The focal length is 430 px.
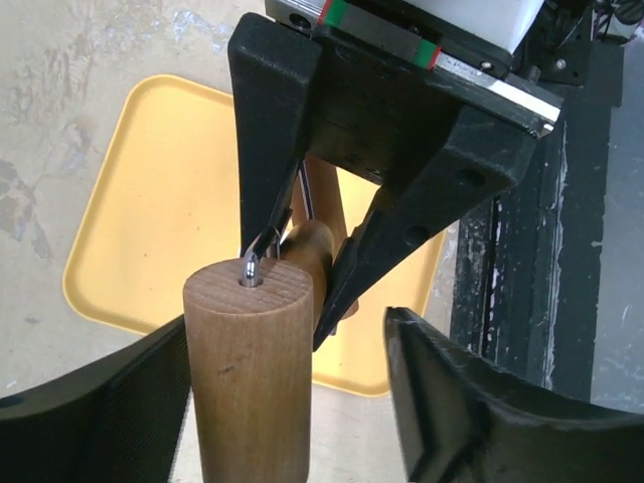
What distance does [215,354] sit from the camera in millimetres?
90

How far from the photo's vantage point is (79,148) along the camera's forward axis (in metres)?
0.375

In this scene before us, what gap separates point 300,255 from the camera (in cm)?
15.6

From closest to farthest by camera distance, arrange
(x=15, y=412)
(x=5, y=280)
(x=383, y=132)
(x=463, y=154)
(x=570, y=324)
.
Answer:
(x=15, y=412), (x=463, y=154), (x=383, y=132), (x=5, y=280), (x=570, y=324)

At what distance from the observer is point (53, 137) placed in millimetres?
372

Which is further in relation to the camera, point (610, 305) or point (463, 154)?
point (610, 305)

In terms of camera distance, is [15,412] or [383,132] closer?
[15,412]

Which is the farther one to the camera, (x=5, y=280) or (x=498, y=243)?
(x=498, y=243)

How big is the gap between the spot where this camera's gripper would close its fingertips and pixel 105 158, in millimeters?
300

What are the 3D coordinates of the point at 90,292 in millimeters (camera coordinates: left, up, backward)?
(198, -43, -366)

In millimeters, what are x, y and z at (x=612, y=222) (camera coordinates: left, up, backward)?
(-293, 19, -433)

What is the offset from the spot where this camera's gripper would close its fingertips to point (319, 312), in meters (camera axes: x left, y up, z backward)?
(-0.007, 0.000, -0.007)

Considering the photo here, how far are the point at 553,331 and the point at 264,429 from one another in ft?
1.320

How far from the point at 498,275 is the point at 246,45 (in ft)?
1.241

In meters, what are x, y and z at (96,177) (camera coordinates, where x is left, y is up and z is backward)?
(0.197, 0.056, -0.375)

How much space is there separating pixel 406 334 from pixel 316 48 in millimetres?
89

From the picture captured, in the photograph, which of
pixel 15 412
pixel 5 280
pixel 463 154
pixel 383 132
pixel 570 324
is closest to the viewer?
pixel 15 412

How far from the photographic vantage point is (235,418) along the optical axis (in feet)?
0.308

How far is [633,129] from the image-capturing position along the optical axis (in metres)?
0.444

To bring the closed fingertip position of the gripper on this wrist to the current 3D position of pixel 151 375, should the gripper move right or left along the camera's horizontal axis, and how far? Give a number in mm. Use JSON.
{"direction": "left", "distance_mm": 34}

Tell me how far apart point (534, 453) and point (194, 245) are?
13.89 inches

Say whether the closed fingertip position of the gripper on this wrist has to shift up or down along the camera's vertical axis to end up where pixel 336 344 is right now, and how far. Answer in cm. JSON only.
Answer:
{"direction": "down", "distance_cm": 6.8}

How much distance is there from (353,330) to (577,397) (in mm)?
231

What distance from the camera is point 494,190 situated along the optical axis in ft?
0.353

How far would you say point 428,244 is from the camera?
1.350 ft

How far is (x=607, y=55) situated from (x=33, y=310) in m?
0.600

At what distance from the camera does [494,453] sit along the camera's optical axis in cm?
7.2
